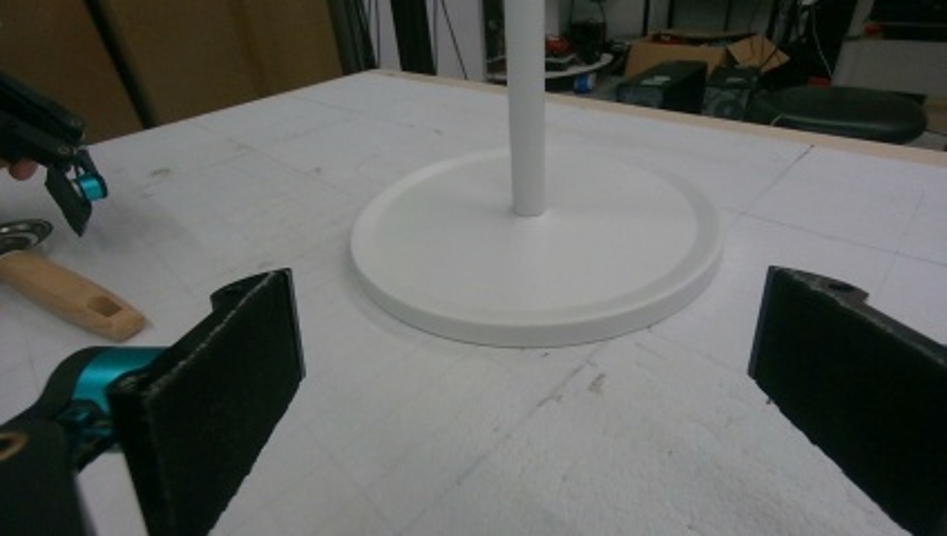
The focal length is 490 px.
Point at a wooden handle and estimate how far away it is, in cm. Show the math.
Pixel: (43, 282)
Opposite edges: (60, 314), (79, 276)
Size in the image = sqrt((79 - 60)^2 + (314 - 276)^2) = 42 px
Actual size ≈ 2.2 cm
Depth = focal length * actual size / size in the image = 490 * 2.2 / 42 = 25.7 cm
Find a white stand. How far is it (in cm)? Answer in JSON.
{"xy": [492, 269], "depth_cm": 23.3}
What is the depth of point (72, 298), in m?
0.238
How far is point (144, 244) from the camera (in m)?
0.316
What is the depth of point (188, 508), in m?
0.061
